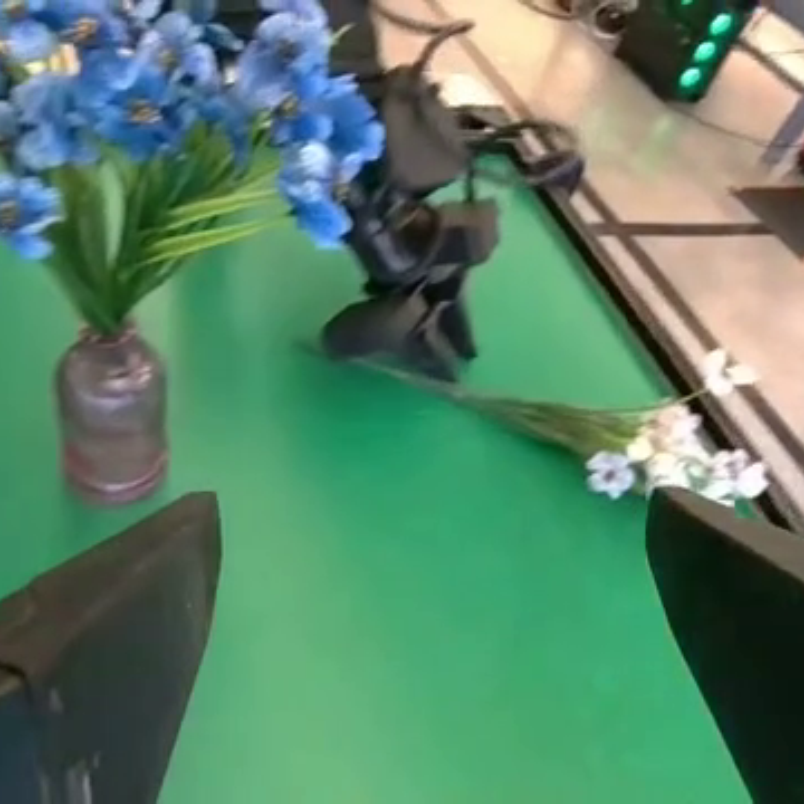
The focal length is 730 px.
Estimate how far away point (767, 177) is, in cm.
322.3
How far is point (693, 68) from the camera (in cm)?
342.6
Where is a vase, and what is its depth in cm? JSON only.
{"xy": [110, 414], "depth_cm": 39.2}
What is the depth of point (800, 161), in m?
3.414
